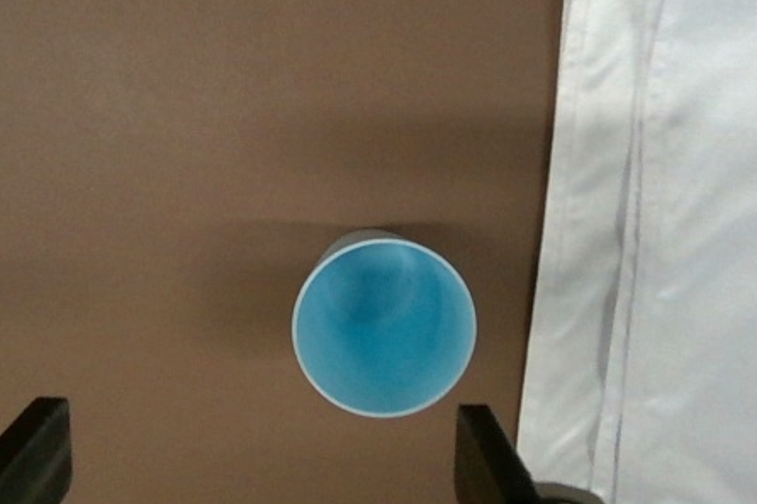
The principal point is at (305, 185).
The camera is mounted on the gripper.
### where's the blue cup relative to the fingertips? xyz in centimeters, axes x right, y down, z forward
(5.3, 1.3, 18.7)

